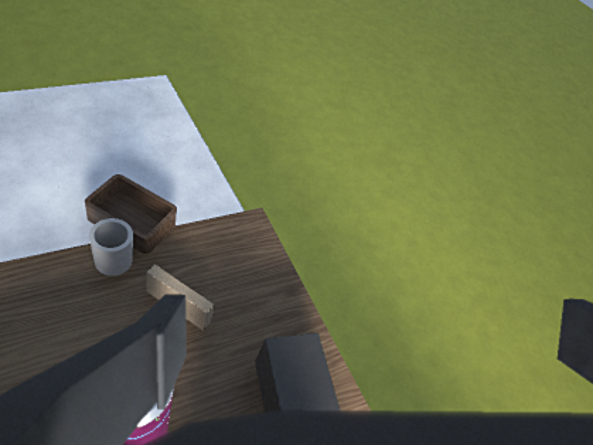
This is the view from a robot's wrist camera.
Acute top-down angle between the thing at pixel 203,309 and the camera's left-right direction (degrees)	29°
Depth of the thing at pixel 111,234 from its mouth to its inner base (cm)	4.2 cm
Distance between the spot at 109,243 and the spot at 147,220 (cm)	5.4 cm
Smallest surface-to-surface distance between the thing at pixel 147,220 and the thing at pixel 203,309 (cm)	3.9 cm
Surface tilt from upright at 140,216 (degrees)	90°
